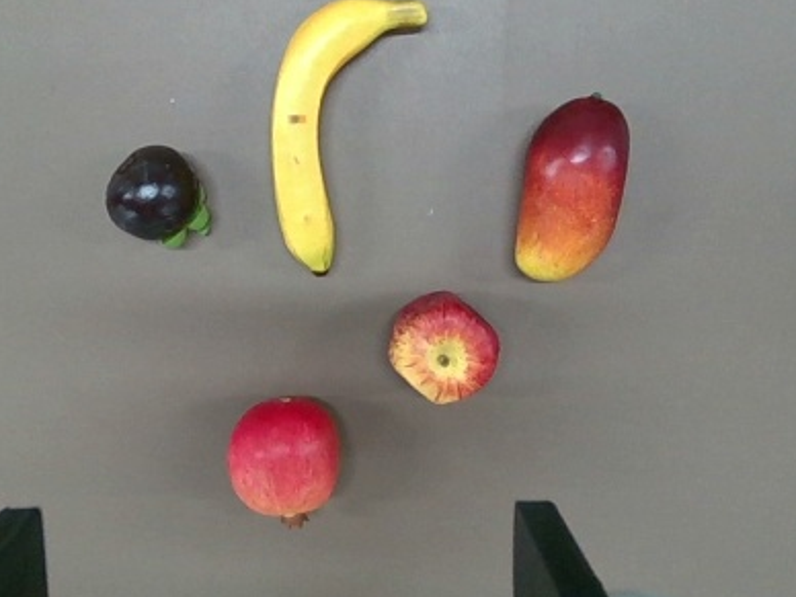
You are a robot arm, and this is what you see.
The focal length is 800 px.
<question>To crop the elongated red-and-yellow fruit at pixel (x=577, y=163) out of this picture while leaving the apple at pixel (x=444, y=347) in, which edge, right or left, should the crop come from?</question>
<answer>right</answer>
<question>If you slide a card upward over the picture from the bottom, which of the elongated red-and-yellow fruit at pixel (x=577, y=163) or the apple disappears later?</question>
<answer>the elongated red-and-yellow fruit</answer>
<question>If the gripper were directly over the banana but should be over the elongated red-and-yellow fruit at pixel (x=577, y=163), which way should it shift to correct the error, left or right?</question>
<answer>right</answer>
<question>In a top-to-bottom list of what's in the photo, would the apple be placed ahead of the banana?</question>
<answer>no</answer>
